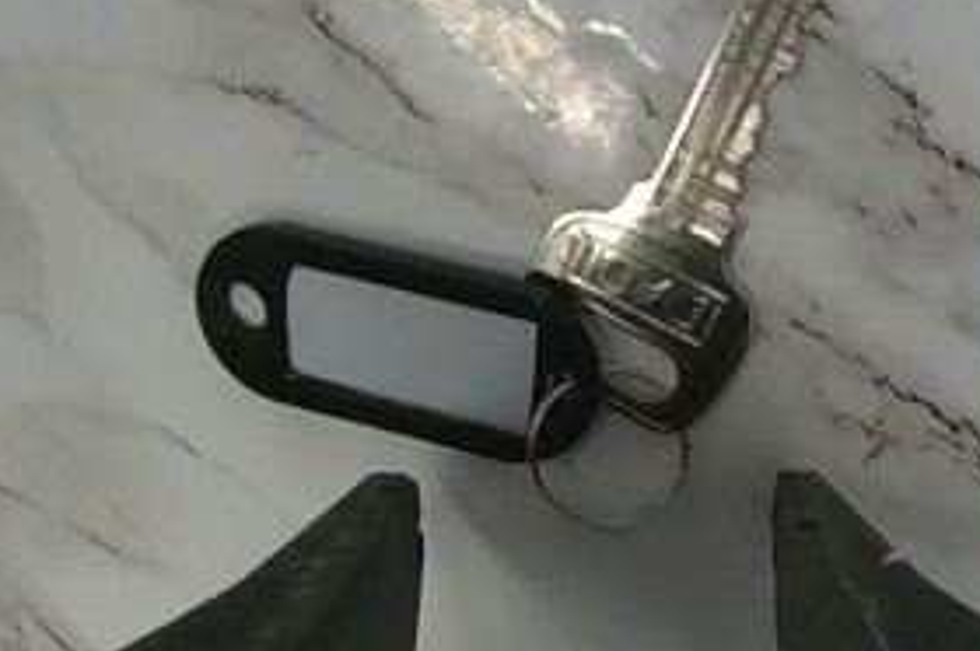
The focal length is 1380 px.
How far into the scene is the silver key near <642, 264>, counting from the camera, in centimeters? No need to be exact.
approximately 15 centimeters
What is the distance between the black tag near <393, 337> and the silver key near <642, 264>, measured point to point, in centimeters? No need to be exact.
approximately 3 centimeters
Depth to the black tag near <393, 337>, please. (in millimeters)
approximately 157 millimeters
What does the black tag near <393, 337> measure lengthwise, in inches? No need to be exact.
approximately 2 inches
